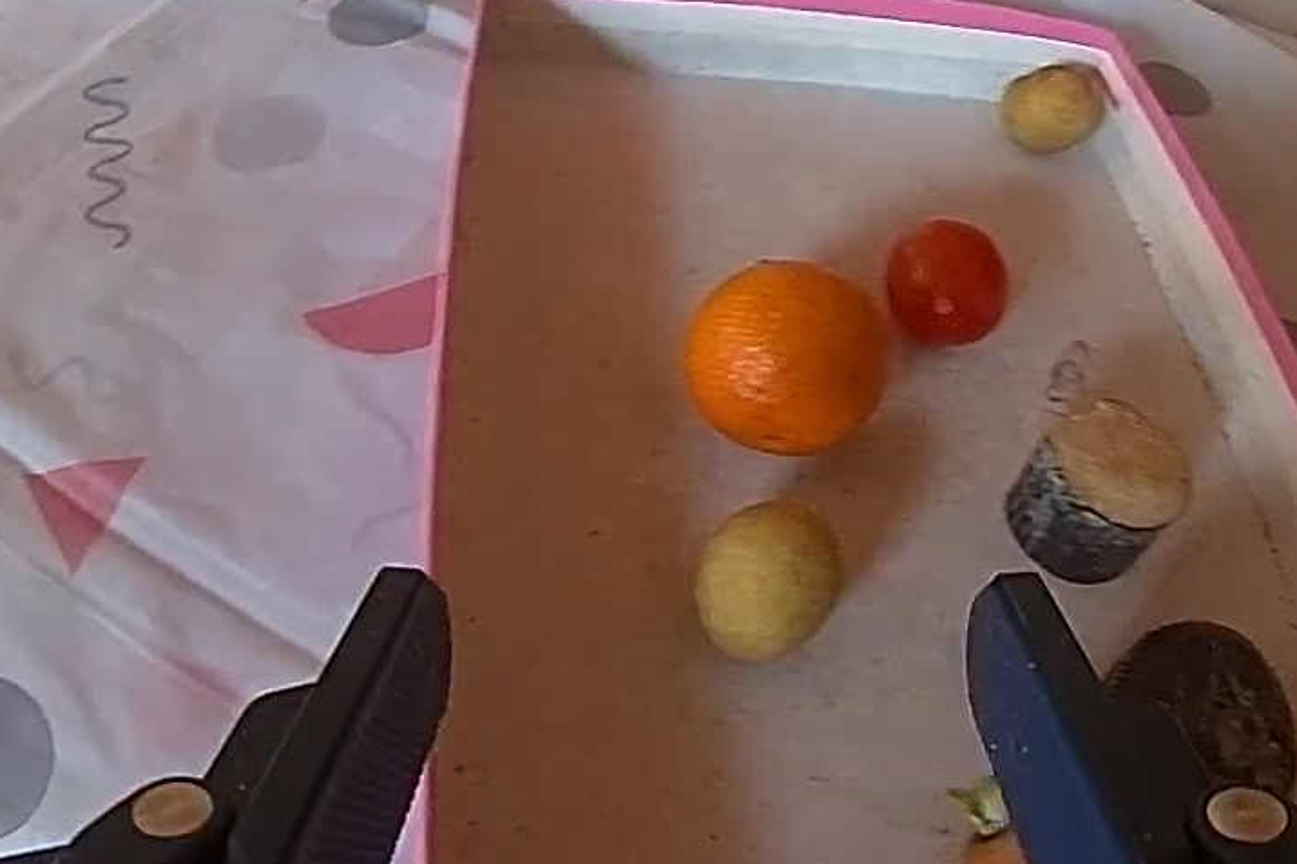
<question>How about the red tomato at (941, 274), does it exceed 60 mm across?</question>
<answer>no</answer>
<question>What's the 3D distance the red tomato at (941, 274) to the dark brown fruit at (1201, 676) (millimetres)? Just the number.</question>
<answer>105</answer>
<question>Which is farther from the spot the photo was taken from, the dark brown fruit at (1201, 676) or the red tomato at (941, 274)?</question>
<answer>red tomato</answer>
